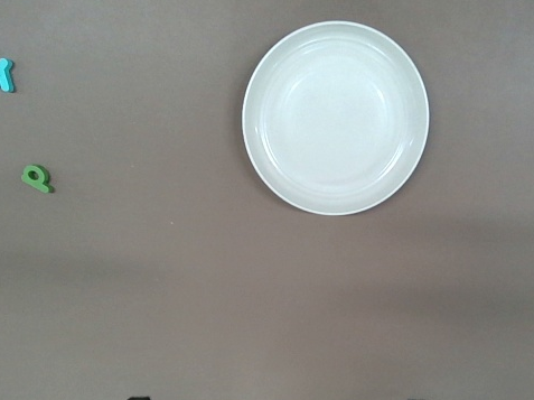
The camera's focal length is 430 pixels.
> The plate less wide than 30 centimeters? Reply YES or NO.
YES
